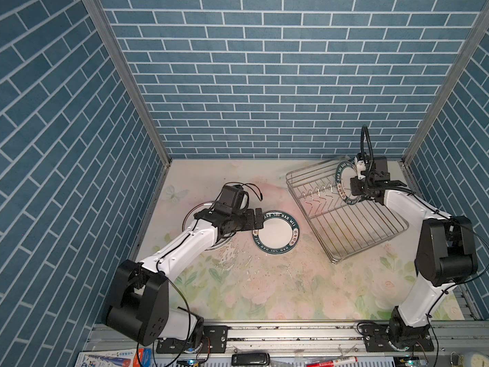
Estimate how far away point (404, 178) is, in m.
1.19
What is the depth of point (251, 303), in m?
0.82
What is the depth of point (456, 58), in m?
0.89
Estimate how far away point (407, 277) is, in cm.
88.3
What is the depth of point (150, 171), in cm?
113.2
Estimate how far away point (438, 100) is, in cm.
100.4
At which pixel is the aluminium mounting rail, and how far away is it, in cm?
(453, 338), 76.8 cm
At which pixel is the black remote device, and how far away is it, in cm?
(241, 358), 68.1 cm
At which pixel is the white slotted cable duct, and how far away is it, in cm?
(378, 365), 71.9 cm
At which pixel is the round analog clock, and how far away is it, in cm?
(479, 364), 68.1 cm
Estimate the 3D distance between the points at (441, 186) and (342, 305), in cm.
62.6
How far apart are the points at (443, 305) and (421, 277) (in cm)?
41.5
